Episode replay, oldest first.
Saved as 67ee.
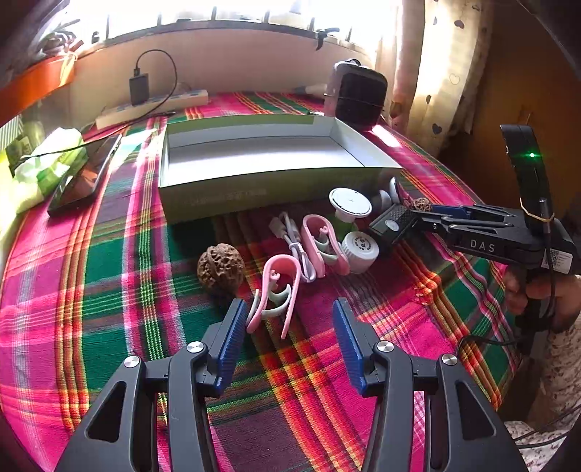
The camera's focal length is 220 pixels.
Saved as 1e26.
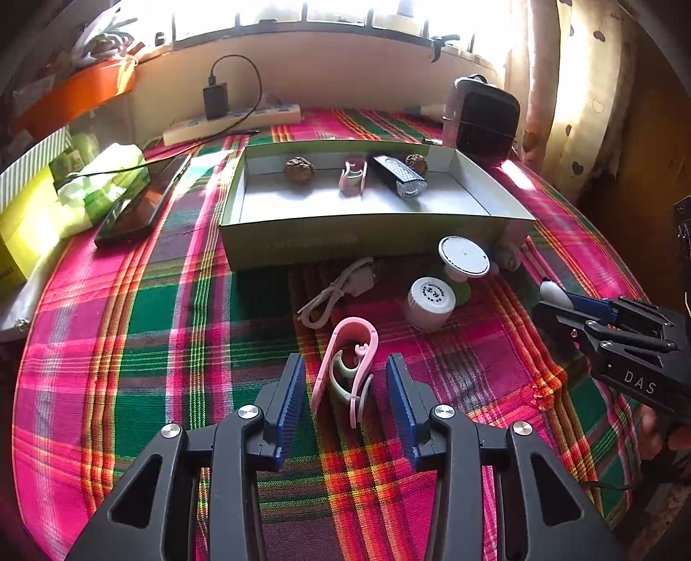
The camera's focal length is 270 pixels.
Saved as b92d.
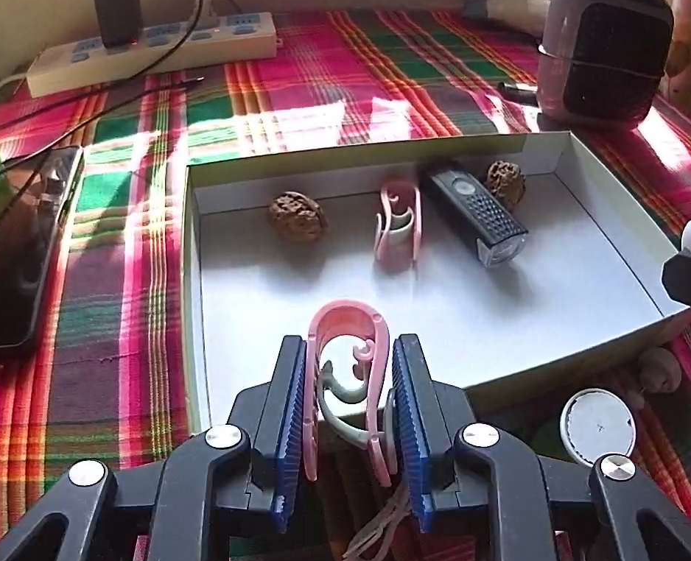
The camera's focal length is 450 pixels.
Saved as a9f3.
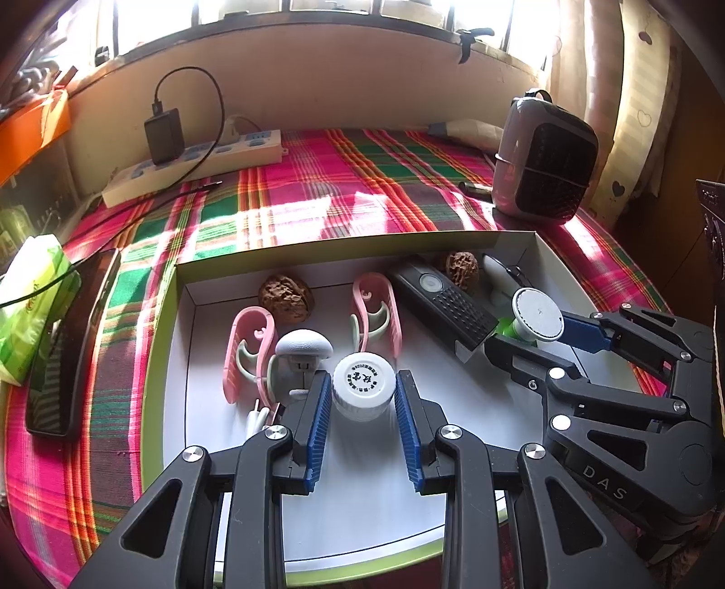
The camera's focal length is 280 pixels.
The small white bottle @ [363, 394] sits 10.8 cm from the camera.
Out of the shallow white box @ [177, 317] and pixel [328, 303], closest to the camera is the shallow white box @ [177, 317].
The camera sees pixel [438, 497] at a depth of 9.9 cm.
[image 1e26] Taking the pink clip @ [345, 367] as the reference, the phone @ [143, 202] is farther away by 8.4 cm.
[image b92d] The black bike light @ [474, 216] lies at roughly 22.3 cm from the camera.
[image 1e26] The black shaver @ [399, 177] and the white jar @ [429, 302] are 13.8 cm apart.
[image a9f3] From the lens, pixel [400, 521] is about 9.1 cm away.
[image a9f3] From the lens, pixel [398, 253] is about 16.1 cm away.
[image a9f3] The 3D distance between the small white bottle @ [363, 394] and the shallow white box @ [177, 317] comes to 10.2 cm.
